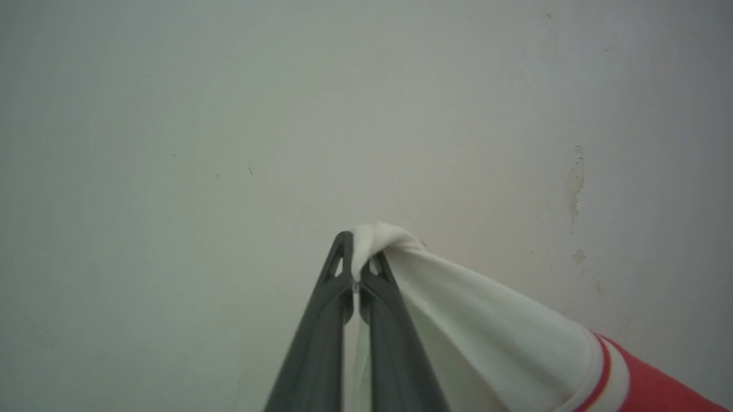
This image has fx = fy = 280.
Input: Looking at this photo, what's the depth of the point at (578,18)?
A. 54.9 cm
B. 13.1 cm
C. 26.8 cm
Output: C
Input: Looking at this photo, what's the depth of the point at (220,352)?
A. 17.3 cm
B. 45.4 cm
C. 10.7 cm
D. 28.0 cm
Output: D
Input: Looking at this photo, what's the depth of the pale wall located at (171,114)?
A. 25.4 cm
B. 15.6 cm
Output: A
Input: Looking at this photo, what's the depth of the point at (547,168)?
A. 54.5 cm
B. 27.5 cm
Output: B
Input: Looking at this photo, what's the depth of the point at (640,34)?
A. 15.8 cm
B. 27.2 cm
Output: B
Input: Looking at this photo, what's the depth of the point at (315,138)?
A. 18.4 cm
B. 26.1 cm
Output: B
